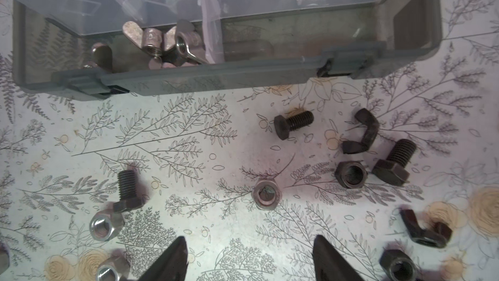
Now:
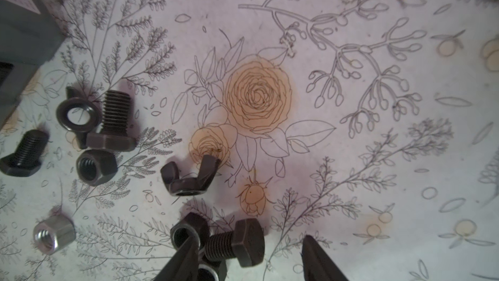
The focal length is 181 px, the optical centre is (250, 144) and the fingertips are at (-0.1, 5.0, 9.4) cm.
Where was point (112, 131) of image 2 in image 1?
[398, 162]
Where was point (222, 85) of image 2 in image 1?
[475, 189]
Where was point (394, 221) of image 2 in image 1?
out of view
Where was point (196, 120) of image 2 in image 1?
[442, 195]
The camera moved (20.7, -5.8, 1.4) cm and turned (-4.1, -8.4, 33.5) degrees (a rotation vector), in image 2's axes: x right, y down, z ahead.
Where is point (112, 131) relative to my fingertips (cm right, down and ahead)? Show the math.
Match in image 1: (398, 162)
Lens distortion: small
Without the rotation = (398, 162) rotated by (4.1, 8.4, -33.5) degrees = (428, 45)
Shift in x = 428 − 112 = 316 px
Pixels from centre = 428 − 250 = 178 px
Depth = (focal length × move right − pixels from centre × move ahead) / shift = (181 × 20.7 − 178 × 1.4) / 316 = (3746.7 − 249.2) / 316 = 3497.5 / 316 = 11.1 cm
Right of the camera = (x − centre x) × depth / focal length = (112 − 250) × 11.1 / 181 = -8.5 cm
Down from the camera = (y − centre y) × depth / focal length = (131 − 144) × 11.1 / 181 = -0.8 cm
Offset = (right, down, depth) − fingertips = (-8.5, -0.8, 11.1) − (-0.1, 5.0, 9.4) = (-8.4, -5.8, 1.7) cm
If I closed now, would that point be between the fingertips? no
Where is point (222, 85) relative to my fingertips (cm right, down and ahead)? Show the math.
Match in image 1: (475, 189)
Lens distortion: small
Without the rotation = (475, 189) rotated by (4.1, 8.4, -33.5) degrees = (541, 13)
Shift in x = 541 − 222 = 319 px
Pixels from centre = 541 − 250 = 291 px
Depth = (focal length × move right − pixels from centre × move ahead) / shift = (181 × 20.7 − 291 × 1.4) / 319 = (3746.7 − 407.4) / 319 = 3339.3 / 319 = 10.5 cm
Right of the camera ≈ -1.6 cm
Down from the camera ≈ -3.2 cm
Offset = (right, down, depth) − fingertips = (-1.6, -3.2, 10.5) − (-0.1, 5.0, 9.4) = (-1.5, -8.2, 1.1) cm
If I closed now, would that point be between the fingertips? no
